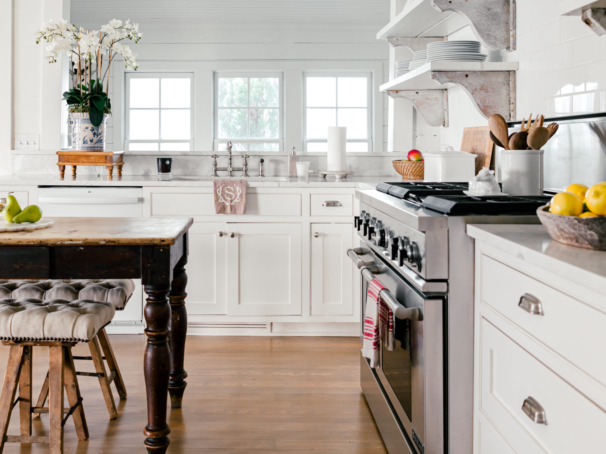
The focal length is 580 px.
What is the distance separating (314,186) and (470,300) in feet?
7.07

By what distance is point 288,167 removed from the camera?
427 centimetres

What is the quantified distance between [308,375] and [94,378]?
1.11m

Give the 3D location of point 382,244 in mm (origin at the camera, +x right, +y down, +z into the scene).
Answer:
(282, 63, 2110)

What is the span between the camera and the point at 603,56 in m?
1.95

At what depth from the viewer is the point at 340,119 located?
24.0ft

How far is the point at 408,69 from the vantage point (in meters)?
3.27

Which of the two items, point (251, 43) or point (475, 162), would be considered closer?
point (475, 162)

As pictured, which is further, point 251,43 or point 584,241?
point 251,43

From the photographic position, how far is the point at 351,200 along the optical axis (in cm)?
373

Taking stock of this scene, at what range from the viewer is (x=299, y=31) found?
7018 millimetres

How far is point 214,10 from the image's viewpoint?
6.64 metres

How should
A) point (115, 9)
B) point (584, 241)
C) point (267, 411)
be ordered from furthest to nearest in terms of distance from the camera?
point (115, 9) → point (267, 411) → point (584, 241)

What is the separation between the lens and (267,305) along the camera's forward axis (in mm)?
3736

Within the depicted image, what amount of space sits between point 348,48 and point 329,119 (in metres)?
0.90

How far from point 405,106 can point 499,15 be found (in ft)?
5.38

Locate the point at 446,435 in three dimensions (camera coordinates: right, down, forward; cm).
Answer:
(40, 58, 167)

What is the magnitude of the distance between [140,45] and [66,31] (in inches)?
127

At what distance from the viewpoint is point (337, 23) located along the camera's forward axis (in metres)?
6.99

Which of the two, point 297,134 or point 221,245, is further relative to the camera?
point 297,134

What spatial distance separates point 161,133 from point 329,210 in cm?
409

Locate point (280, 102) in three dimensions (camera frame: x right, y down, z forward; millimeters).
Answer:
(-278, -1551, 7208)

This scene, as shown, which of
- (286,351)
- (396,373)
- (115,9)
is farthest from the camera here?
(115,9)
